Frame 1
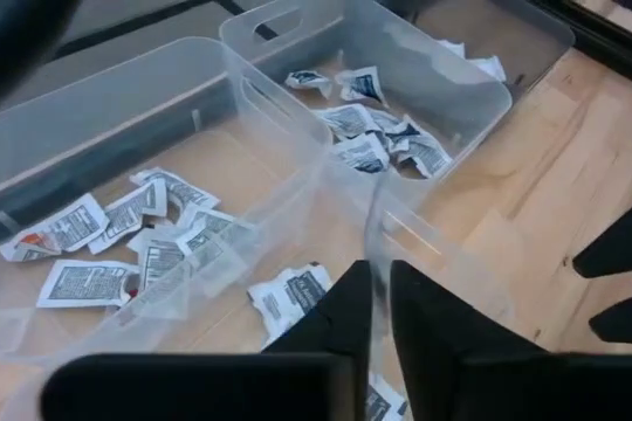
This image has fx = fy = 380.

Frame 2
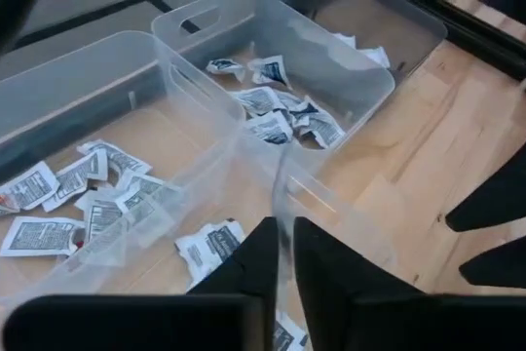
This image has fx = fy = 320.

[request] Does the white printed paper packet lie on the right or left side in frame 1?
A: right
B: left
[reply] B
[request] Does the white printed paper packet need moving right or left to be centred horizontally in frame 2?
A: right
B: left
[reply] A
